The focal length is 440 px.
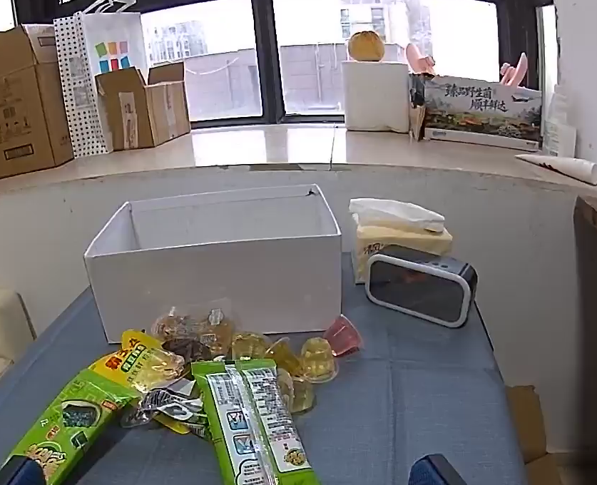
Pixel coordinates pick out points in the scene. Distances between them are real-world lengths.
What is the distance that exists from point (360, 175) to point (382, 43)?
20.28 inches

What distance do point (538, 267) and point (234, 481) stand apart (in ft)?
2.348

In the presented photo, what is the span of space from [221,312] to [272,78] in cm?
93.9

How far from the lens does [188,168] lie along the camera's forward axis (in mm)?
777

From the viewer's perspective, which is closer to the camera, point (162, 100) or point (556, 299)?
point (556, 299)

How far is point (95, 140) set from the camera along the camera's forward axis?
3.408 feet

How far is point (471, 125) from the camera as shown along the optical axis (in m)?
0.973

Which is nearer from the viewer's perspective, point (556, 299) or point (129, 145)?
point (556, 299)

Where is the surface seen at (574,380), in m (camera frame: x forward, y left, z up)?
(0.845, -0.661, -0.274)

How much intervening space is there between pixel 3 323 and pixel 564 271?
1.243m

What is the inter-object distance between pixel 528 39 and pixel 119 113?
3.703ft

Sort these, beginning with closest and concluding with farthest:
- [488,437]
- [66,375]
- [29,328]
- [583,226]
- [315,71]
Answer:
[488,437]
[66,375]
[583,226]
[29,328]
[315,71]

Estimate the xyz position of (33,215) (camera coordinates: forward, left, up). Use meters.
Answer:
(0.840, 0.572, 0.084)

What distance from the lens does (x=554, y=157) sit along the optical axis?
798mm

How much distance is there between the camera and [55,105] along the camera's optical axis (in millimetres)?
955

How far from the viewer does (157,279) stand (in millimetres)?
463

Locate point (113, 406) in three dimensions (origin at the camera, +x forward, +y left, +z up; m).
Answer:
(0.334, 0.159, -0.139)

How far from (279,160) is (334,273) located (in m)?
0.359

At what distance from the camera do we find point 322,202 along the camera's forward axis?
0.609m

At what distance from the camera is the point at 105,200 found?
2.666 ft

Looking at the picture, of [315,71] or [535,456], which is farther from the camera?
[315,71]

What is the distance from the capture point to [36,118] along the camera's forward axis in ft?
3.033

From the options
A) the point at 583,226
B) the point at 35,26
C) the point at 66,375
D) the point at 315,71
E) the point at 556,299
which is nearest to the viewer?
the point at 66,375
